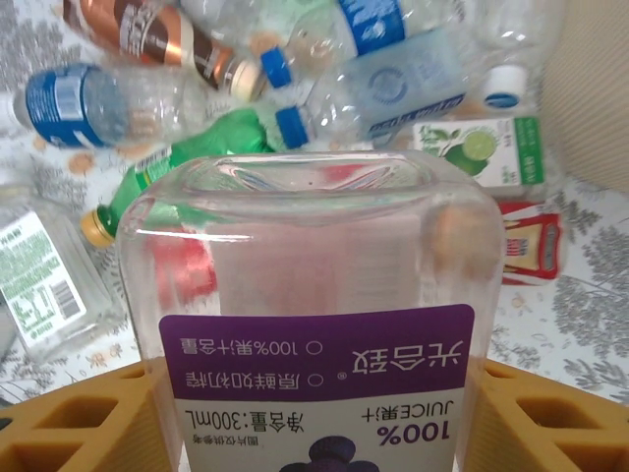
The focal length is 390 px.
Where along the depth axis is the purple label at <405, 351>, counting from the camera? 65 mm, roughly.
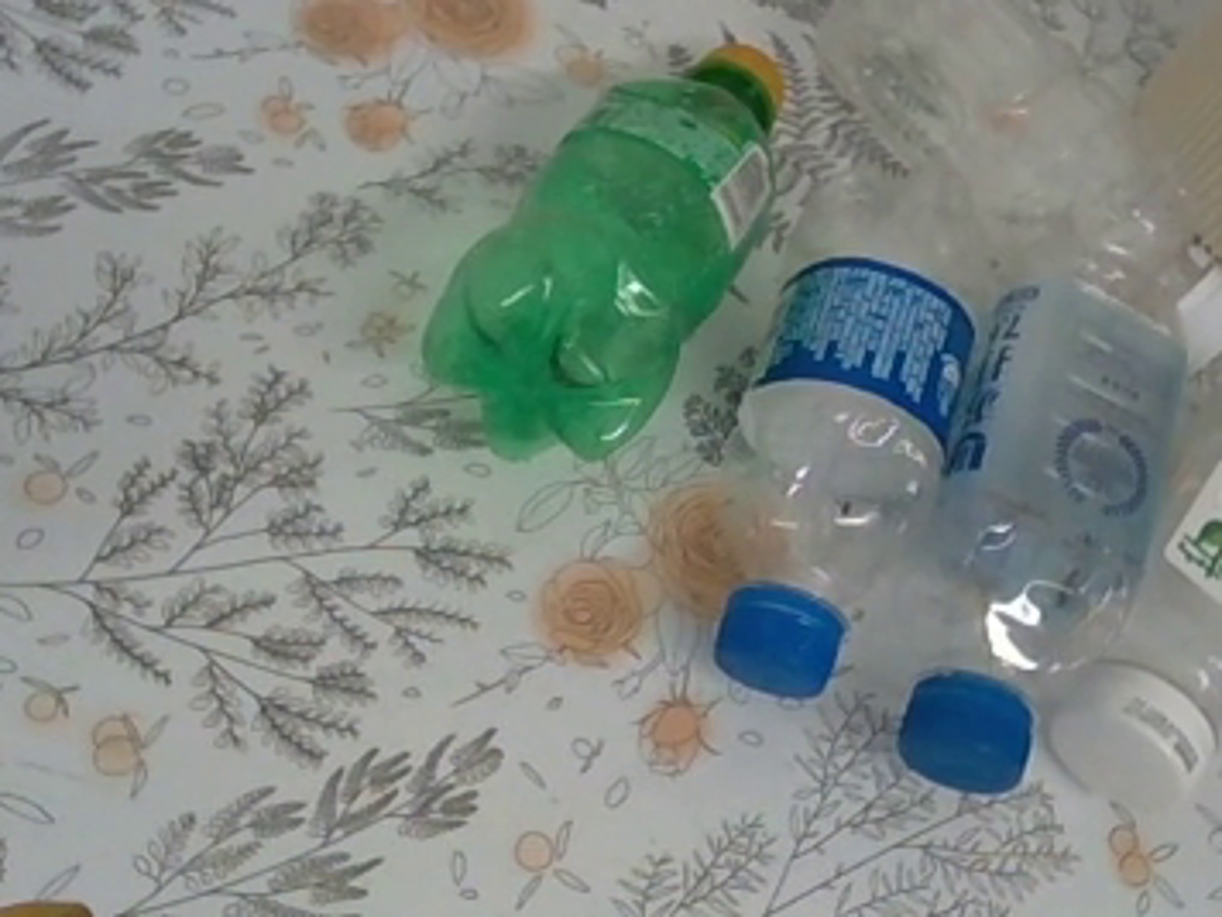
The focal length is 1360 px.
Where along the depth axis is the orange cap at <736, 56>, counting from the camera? 416 mm, roughly.
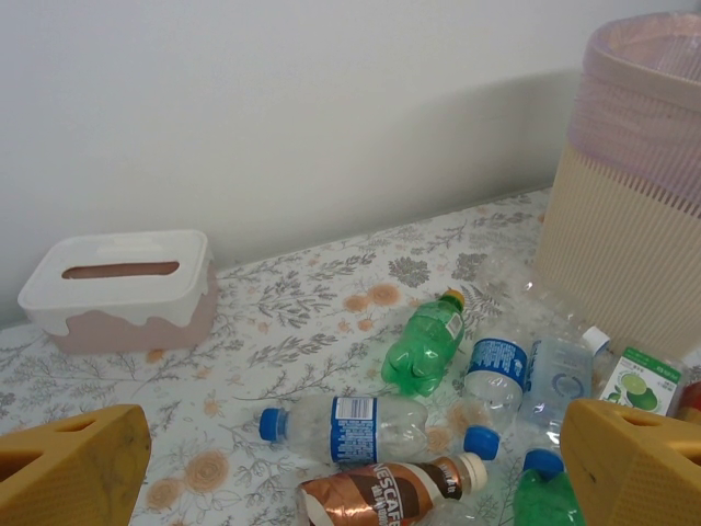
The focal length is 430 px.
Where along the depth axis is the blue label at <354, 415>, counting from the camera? 389 mm, roughly.
